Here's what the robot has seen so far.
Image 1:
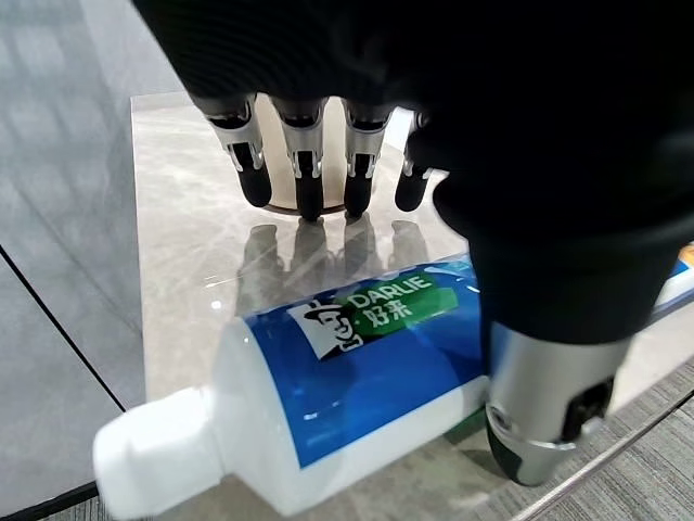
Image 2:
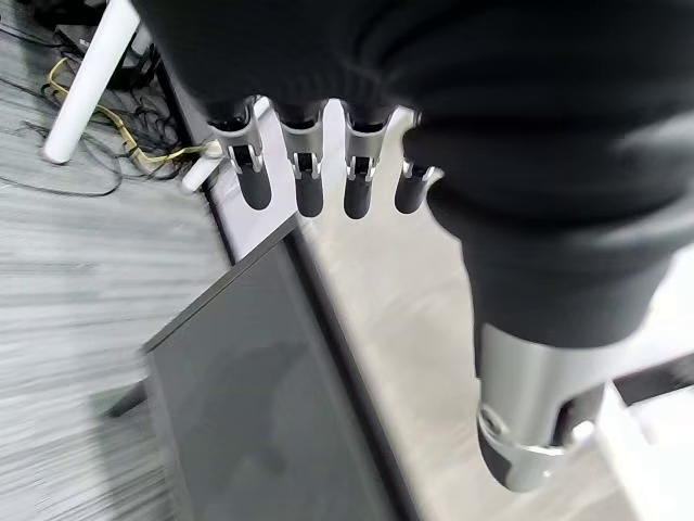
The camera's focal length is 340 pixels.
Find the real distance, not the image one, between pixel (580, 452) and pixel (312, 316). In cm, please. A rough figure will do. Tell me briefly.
Straight-line distance, pixel (580, 452) to pixel (312, 316): 27 centimeters.
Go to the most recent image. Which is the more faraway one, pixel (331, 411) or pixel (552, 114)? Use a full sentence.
Of pixel (331, 411) and pixel (552, 114), the one farther from the camera is pixel (331, 411).
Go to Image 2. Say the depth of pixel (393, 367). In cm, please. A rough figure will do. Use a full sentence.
From where the picture was taken, pixel (393, 367) is about 34 centimeters away.
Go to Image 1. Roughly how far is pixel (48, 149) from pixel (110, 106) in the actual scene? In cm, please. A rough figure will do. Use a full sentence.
The segment joining pixel (48, 149) and pixel (110, 106) has a length of 8 centimeters.
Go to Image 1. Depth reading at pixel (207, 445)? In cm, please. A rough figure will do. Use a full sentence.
Along the camera's viewing axis, pixel (207, 445) is 7 centimeters out.
